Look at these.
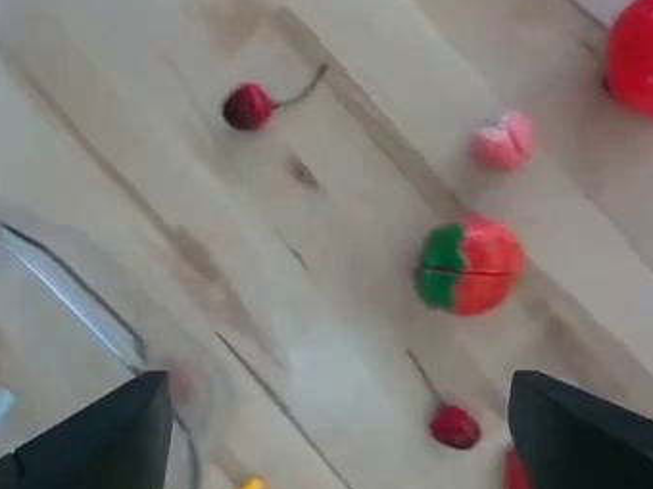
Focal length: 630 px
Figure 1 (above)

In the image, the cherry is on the right.
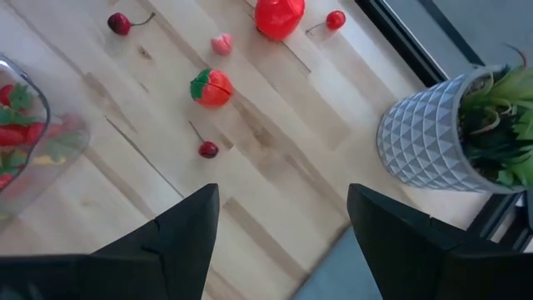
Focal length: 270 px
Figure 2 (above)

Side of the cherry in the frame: left.
